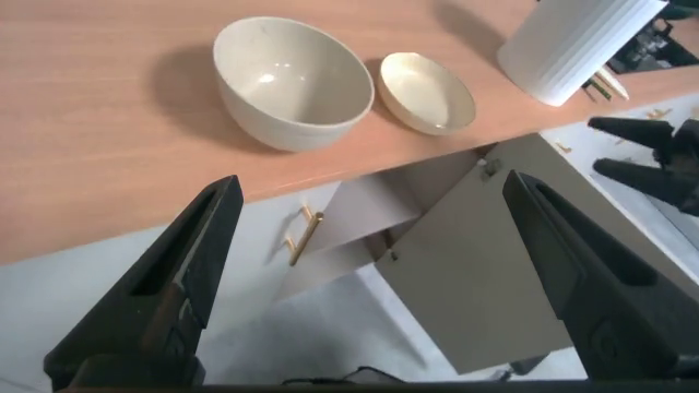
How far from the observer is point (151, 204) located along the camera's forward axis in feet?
0.937

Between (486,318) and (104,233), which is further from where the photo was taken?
(486,318)

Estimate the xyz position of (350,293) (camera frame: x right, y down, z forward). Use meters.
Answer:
(0.004, 0.288, 1.116)

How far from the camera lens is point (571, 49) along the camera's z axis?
1.817 ft

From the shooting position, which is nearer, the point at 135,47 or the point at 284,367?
the point at 135,47

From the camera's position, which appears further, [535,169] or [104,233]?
[535,169]

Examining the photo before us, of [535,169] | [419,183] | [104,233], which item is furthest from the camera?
[419,183]

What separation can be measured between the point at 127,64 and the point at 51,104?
0.255ft

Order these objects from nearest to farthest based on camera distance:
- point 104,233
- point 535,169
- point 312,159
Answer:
point 104,233, point 312,159, point 535,169

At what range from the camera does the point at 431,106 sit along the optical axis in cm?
50.2

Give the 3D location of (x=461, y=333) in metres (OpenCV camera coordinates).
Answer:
(0.297, 0.350, 0.939)

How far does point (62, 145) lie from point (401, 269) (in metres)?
0.874

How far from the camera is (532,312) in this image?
74.9cm

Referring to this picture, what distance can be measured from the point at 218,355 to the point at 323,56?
78.8 centimetres

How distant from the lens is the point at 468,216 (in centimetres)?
80.0

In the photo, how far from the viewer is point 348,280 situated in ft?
3.726

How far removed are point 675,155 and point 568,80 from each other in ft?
0.929

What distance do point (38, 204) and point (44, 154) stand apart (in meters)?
0.044

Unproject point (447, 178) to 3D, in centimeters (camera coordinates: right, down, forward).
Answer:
(22.4, -5.1, 81.5)

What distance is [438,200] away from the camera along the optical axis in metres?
0.853

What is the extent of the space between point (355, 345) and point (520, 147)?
0.717 m

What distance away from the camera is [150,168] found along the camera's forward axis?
0.983 feet

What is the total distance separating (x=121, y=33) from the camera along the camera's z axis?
35.9 centimetres
